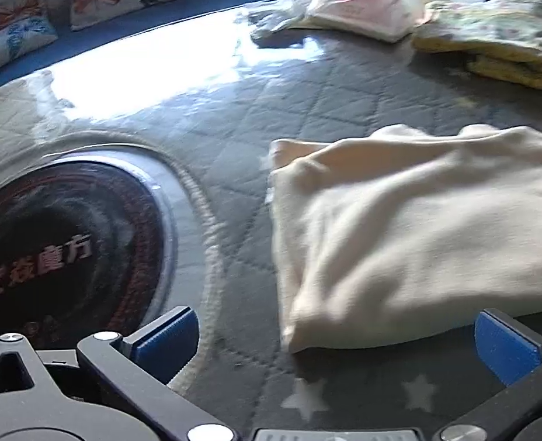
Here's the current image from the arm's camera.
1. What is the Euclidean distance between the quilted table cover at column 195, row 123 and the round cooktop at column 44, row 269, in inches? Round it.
7 in.
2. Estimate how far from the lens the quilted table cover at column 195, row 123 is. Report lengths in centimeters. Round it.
38 cm.
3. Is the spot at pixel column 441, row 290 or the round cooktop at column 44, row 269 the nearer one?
The spot at pixel column 441, row 290.
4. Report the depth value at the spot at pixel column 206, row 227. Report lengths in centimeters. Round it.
30 cm.
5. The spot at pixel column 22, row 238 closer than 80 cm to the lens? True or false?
True.
